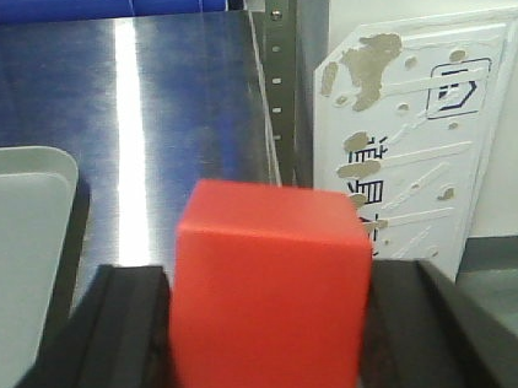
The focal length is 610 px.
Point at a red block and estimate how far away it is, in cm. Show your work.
Position in the image: (275, 260)
Opposite edges: (173, 290), (364, 309)
Span in pixels = sqrt((364 - 173)^2 + (309 - 290)^2) = 192 px
Actual span ≈ 3.1 cm
Distance = focal length * actual span / span in pixels = 610 * 3.1 / 192 = 9.8 cm
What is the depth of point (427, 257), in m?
1.15
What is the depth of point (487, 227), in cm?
117.2
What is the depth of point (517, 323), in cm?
122.2
